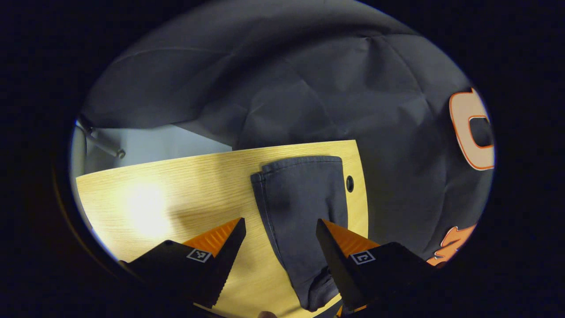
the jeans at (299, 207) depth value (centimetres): 25.3
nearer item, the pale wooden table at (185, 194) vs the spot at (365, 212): pale wooden table at (185, 194)
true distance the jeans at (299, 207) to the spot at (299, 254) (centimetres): 11.7
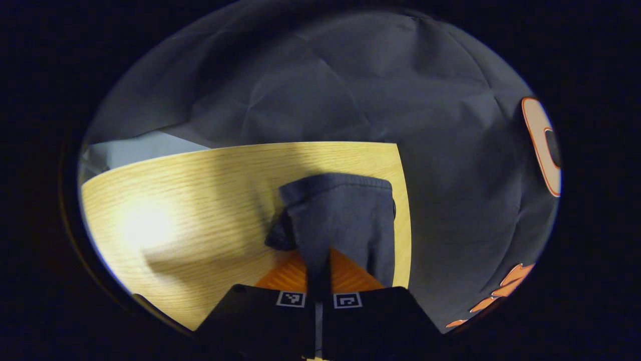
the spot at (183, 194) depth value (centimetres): 8.1
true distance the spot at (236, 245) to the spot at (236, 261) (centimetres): 1.5
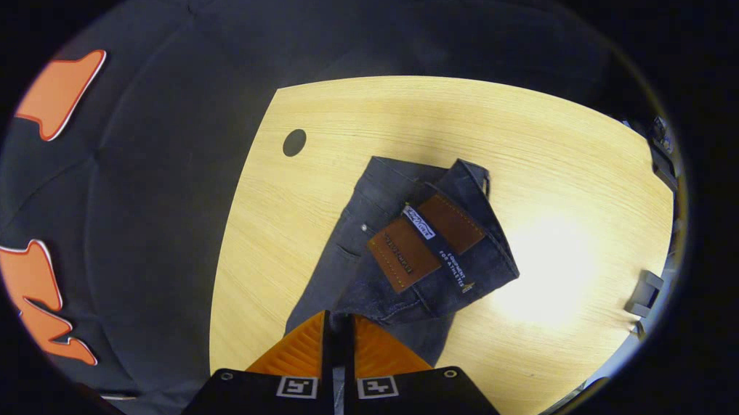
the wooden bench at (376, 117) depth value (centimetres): 30.2
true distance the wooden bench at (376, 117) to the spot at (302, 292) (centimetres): 30.8
